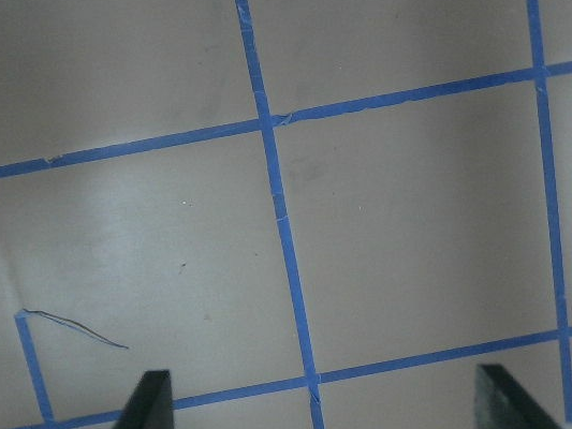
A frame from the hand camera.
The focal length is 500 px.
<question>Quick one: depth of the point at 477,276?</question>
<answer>45.6 cm.</answer>
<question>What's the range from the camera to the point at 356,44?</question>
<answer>41.5 cm.</answer>
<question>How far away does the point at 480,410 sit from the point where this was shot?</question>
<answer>14.4 cm.</answer>
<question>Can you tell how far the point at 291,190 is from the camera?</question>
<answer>43.6 cm.</answer>
